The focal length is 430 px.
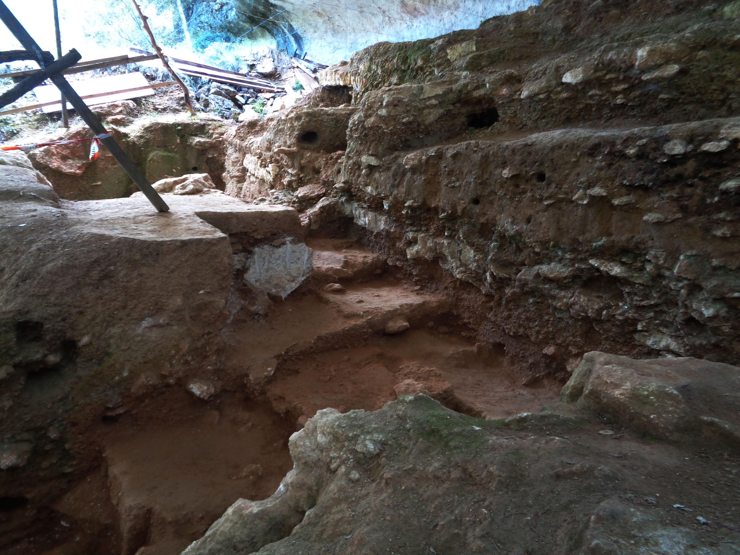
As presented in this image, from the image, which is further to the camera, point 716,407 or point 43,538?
point 43,538

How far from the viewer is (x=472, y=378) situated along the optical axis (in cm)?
318

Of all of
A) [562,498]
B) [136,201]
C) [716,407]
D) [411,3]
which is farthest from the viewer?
[411,3]

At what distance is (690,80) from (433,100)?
2019mm

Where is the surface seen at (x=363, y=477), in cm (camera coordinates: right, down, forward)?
(-2, 66, 142)

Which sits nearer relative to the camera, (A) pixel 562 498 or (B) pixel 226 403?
(A) pixel 562 498

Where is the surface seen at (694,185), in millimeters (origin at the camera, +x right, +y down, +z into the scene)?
(1742, -496, 2299)

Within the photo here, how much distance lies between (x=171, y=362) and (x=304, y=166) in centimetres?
348

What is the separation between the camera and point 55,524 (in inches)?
91.2

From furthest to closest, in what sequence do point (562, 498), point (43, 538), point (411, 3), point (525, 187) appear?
point (411, 3)
point (525, 187)
point (43, 538)
point (562, 498)

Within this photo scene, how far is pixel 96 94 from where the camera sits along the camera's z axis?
8.08 m

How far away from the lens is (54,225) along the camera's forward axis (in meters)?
2.63

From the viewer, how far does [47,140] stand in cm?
748

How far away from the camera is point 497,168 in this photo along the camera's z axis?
126 inches

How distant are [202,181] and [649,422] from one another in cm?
561

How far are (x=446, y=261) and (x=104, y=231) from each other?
259 cm

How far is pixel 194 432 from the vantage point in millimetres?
2648

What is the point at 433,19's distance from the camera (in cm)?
491

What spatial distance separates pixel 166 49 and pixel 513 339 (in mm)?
10146

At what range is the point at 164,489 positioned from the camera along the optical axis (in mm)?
2268

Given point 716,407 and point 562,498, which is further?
point 716,407

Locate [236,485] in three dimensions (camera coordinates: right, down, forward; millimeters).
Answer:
(-730, 1143, 2352)

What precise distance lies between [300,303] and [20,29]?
8.19ft
